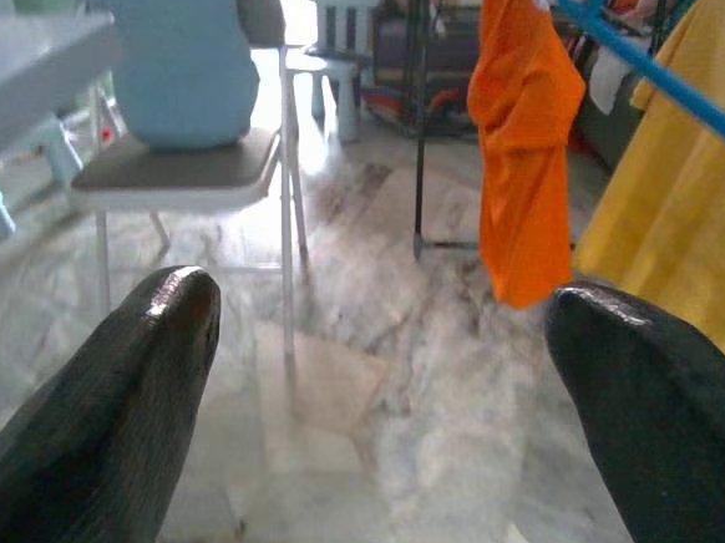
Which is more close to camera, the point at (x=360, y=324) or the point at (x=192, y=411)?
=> The point at (x=192, y=411).
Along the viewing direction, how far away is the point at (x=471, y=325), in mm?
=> 1210 mm, roughly.
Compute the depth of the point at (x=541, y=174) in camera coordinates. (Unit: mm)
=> Approximately 736 mm.
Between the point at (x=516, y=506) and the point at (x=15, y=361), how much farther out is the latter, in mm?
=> Just about 232 mm.
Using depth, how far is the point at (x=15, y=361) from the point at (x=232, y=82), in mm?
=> About 774 mm, straight-line.
